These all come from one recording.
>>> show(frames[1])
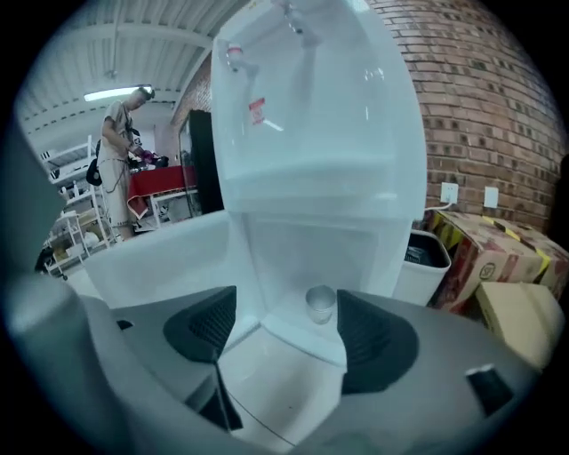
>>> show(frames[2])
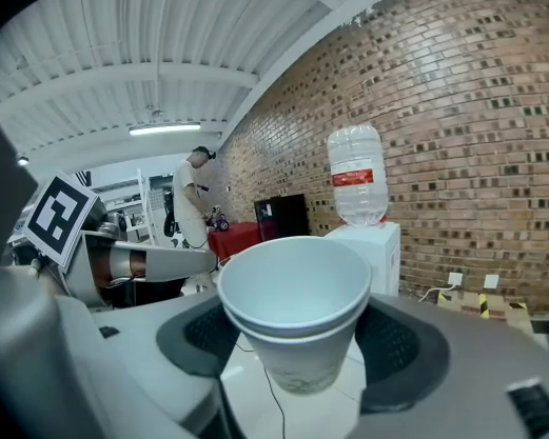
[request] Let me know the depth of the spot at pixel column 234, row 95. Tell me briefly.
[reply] Estimated at 2204 millimeters.
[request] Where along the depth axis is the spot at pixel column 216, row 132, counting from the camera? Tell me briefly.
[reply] About 3380 millimeters from the camera.
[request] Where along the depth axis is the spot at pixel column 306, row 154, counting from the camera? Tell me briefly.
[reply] Close to 1388 millimeters.
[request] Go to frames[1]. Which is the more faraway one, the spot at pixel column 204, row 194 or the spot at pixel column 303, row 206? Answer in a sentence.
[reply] The spot at pixel column 204, row 194 lies farther out.
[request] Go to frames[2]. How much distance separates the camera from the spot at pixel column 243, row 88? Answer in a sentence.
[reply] I'd estimate 2042 millimeters.
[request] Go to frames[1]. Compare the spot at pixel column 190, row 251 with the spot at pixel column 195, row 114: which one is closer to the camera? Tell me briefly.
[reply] The spot at pixel column 190, row 251, I think.
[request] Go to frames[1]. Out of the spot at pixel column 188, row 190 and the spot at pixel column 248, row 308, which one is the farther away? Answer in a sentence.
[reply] The spot at pixel column 188, row 190 sits farther back.
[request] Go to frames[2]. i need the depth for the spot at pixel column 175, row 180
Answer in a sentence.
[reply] I'd estimate 1489 millimeters.
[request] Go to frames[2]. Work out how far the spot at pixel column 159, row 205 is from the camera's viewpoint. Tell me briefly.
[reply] 3692 millimeters.
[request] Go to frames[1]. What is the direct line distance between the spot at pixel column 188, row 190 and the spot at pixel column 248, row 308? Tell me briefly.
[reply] Roughly 994 millimeters.
